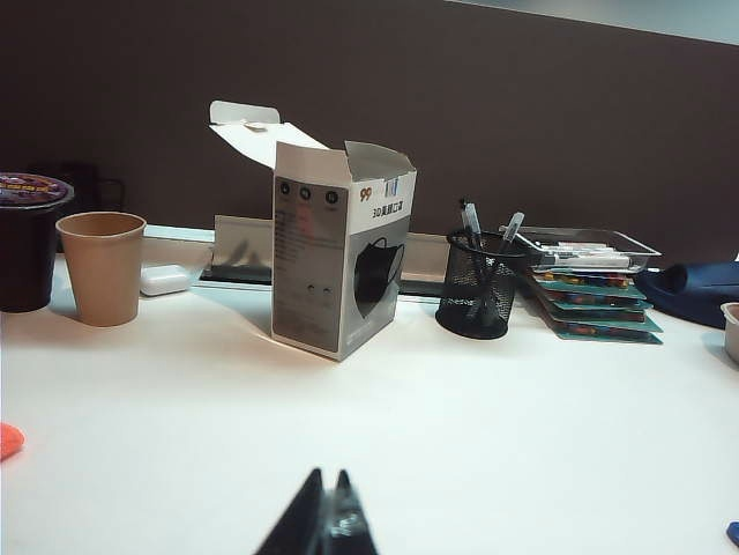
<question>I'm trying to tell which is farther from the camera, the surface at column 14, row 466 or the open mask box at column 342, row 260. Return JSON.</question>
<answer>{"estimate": "open mask box at column 342, row 260"}</answer>
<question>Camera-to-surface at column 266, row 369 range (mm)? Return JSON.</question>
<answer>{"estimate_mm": 464}</answer>
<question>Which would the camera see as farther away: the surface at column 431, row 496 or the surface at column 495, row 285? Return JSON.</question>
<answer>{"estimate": "surface at column 495, row 285"}</answer>
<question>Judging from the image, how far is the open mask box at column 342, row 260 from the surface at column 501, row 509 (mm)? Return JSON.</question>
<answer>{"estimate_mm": 228}</answer>
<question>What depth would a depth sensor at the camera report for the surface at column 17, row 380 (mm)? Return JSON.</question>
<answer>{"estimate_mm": 408}</answer>
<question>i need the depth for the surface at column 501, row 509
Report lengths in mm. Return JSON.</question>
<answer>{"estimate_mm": 345}</answer>
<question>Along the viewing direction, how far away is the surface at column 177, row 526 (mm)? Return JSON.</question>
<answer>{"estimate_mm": 303}</answer>
